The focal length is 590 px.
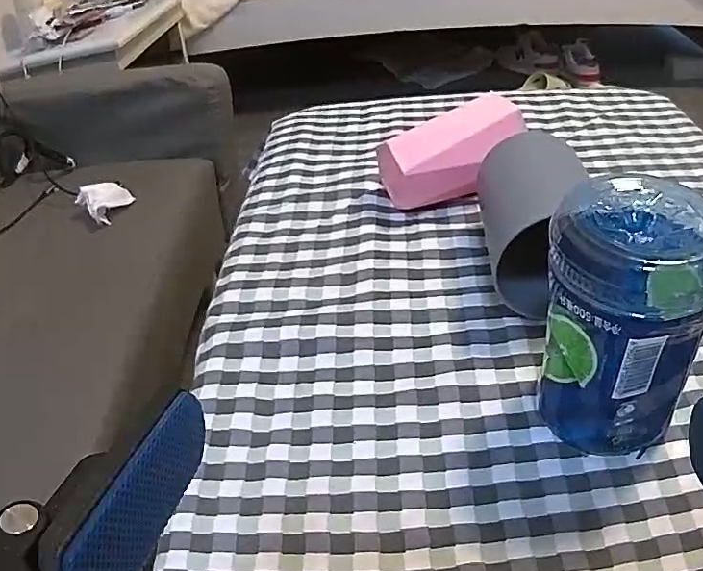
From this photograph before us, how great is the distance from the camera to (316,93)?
6.196ft

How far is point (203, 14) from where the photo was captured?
1.558 meters

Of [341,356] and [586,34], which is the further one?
[586,34]

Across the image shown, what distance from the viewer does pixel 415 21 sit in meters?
1.575

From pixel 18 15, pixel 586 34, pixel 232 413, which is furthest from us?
pixel 586 34

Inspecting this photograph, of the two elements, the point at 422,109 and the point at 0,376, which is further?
the point at 0,376

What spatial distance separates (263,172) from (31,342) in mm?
416

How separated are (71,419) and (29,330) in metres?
0.177

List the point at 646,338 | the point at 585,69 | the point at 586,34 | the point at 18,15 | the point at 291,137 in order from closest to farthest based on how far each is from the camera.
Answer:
the point at 646,338
the point at 291,137
the point at 18,15
the point at 585,69
the point at 586,34

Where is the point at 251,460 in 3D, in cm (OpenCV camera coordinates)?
(-4.9, 8.3, 27.0)

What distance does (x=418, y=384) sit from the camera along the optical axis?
0.292 meters

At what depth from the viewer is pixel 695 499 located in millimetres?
213

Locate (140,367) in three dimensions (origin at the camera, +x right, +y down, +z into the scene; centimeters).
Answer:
(-25.3, 10.1, 67.3)

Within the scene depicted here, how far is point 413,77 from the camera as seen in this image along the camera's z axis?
1.910 m

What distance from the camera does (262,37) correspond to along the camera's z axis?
5.328ft

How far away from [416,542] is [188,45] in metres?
1.704

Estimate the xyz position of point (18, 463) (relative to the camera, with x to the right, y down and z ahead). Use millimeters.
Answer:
(-352, 190, 529)

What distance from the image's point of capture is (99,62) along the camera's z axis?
113.7 cm

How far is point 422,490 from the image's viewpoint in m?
0.245

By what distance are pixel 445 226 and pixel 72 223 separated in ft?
2.281

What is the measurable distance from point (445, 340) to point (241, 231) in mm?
177

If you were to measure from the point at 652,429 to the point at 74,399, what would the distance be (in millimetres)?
570

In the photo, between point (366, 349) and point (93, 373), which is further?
point (93, 373)
